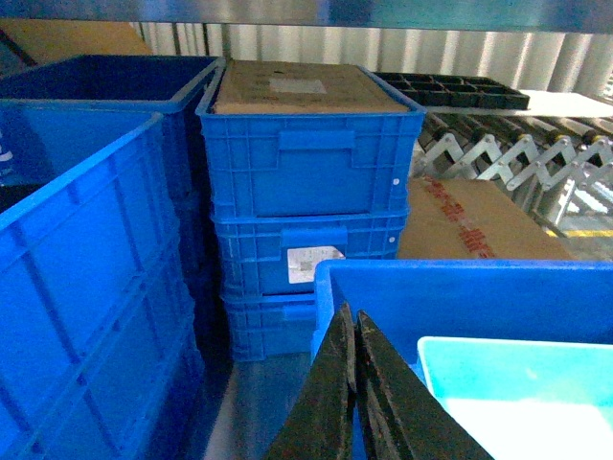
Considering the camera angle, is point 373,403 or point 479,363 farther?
point 479,363

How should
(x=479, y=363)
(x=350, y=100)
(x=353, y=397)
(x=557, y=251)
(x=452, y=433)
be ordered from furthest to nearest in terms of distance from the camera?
(x=557, y=251)
(x=350, y=100)
(x=479, y=363)
(x=353, y=397)
(x=452, y=433)

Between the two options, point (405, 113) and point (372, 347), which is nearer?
point (372, 347)

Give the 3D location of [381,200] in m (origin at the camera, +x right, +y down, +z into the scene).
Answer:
(0.104, -0.061, 0.611)

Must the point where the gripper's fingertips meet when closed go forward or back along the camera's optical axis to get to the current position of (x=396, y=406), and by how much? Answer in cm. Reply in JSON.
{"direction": "back", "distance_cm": 3.2}

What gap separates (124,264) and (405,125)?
409mm

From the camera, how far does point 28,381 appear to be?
0.297 metres

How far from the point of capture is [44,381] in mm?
316

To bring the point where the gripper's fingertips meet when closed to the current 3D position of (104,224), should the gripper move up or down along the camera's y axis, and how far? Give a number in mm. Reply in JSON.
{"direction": "up", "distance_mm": 38}

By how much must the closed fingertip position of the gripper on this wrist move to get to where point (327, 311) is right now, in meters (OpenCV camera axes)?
(0.003, 0.051, 0.295)

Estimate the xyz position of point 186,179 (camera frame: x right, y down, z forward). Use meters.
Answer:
(-0.203, -0.095, 0.615)

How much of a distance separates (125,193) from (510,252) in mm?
715

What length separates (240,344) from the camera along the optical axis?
28.45 inches

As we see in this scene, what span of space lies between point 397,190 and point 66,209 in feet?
1.448

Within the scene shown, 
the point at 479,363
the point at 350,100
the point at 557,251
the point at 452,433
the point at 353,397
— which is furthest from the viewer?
the point at 557,251

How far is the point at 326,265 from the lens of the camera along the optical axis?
1.510ft

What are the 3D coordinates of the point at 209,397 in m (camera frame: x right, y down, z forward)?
(-0.186, 0.278, 0.685)

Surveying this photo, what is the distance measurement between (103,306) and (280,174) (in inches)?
11.20

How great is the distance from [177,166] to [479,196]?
0.746 meters

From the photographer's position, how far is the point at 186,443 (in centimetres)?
62.0

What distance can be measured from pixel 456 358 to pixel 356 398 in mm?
421

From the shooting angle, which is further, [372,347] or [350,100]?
[350,100]

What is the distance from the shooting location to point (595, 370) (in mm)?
470

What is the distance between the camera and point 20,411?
291 millimetres

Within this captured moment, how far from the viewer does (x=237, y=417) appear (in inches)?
25.72

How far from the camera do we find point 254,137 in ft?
1.736

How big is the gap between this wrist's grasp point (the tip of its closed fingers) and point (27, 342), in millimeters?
303
